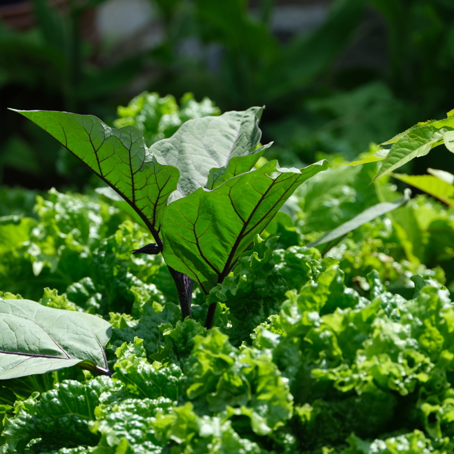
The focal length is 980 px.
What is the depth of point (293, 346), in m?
0.761
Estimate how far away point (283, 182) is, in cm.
83.3
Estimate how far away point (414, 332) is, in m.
0.763
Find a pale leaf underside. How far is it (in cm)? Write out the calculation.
Pixel: (226, 221)
Edge pixels: (169, 264), (324, 162)
Size in pixels = √((324 − 169)² + (264 − 162)²) = 186 px
Physical size ≈ 16.2 cm
Distance = focal length × physical size ÷ size in pixels = 980 × 16.2 ÷ 186 = 85.4 cm
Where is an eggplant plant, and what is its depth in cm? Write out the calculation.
Pixel: (187, 189)
Edge pixels: (18, 112), (266, 224)
Size in pixels = √((266 − 18)² + (224 − 112)²) = 272 px
Physical size ≈ 23.8 cm
Distance = focal length × physical size ÷ size in pixels = 980 × 23.8 ÷ 272 = 85.8 cm
